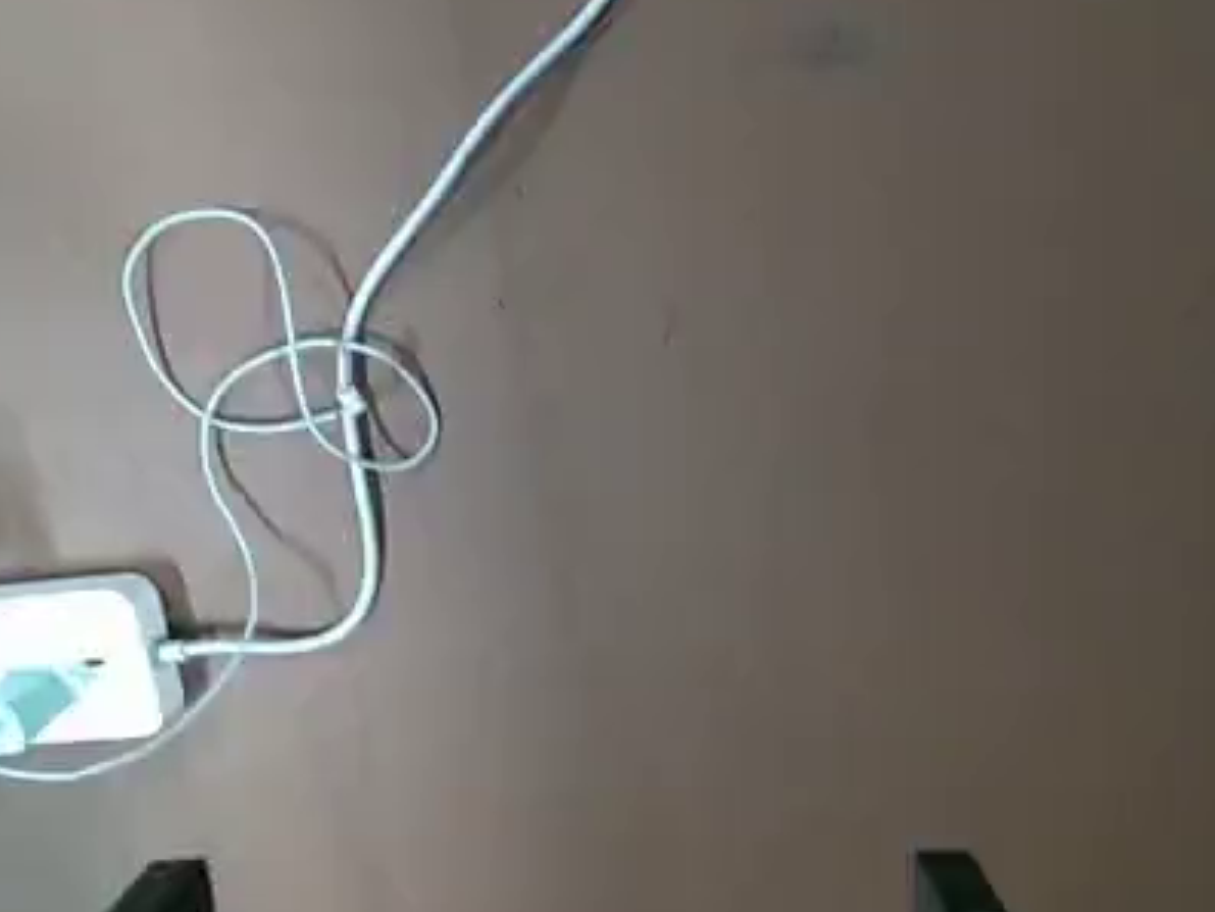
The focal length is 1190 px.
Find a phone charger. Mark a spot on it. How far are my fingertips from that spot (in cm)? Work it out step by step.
Where the fingertips would meet: pixel (575, 864), depth ≈ 15.6 cm
Phone charger: pixel (19, 665), depth ≈ 65.2 cm
Forward = object depth − fingertip depth = 65.2 − 15.6 = 49.6 cm
Right of the fingertips ≈ -33.5 cm
Down from the fingertips ≈ 6.5 cm
Distance = √(forward² + right² + down²) = √(49.6² + (-33.5)² + 6.5²) = 60.2 cm
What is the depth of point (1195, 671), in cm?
60.9
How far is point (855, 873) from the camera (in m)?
0.66
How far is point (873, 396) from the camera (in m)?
0.59
